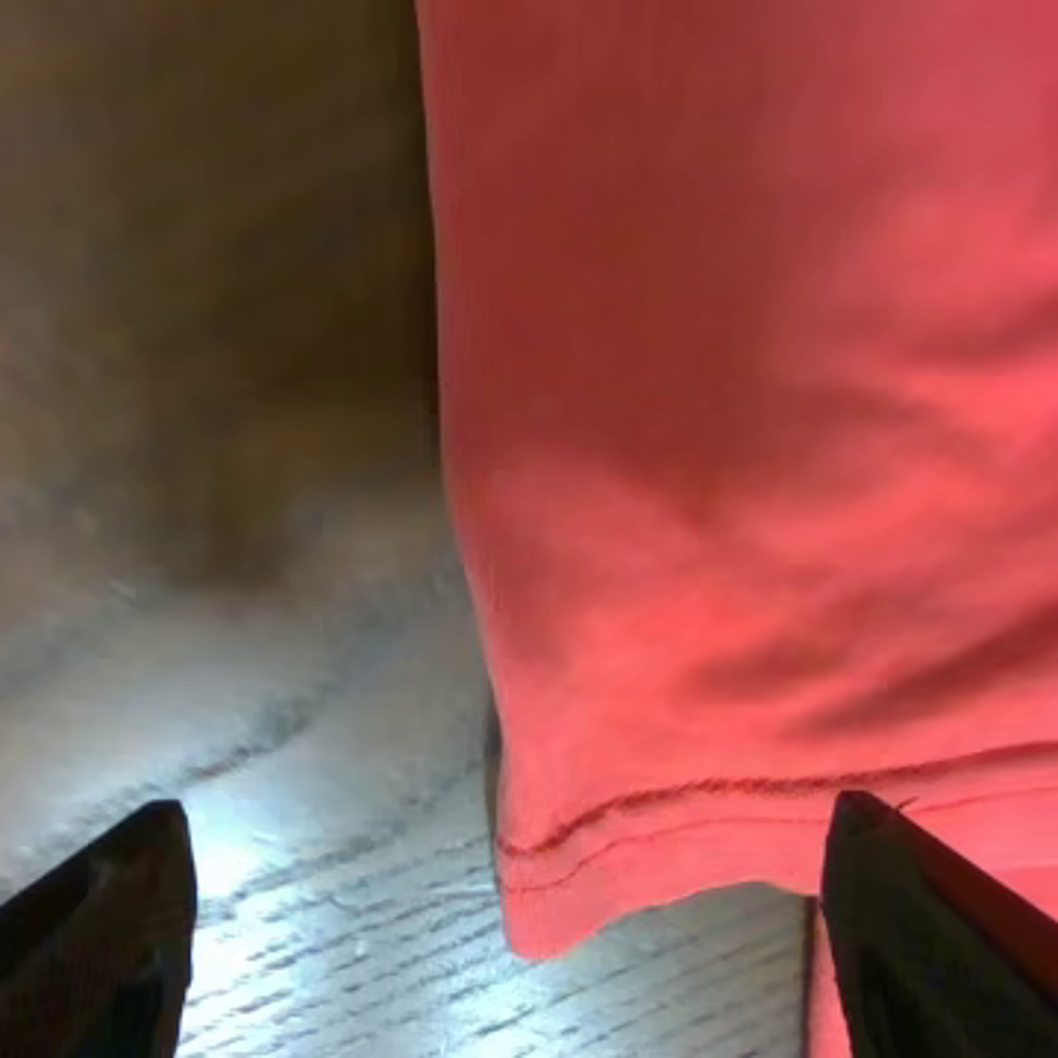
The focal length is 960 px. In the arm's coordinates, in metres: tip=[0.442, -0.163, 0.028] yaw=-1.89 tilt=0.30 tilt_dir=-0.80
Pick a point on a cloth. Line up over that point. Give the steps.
Cloth: at (944, 324)
Going straight down, the gripper lands at: (460, 723)
Gap right in the picture ≈ 0.065 m
Gap up in the picture ≈ 0.056 m
Picture right, in the arm's axes = (cos(yaw), sin(yaw)) = (cos(-1.89), sin(-1.89)) = (-0.314, -0.949)
Picture up, in the arm's axes = (-sin(yaw), cos(yaw)) = (0.949, -0.314)
Move = gap right · picture right + gap up · picture up = 0.065 · (-0.314, -0.949) + 0.056 · (0.949, -0.314) = (0.033, -0.079) m
New position = tip + move = (0.442, -0.163) + (0.033, -0.079) = (0.475, -0.242) m
Length of the move = √(0.033² + (-0.079)²) = 0.086 m
Lined up to begin with (within 0.02 m)? 0.086 ≥ 0.02, so no
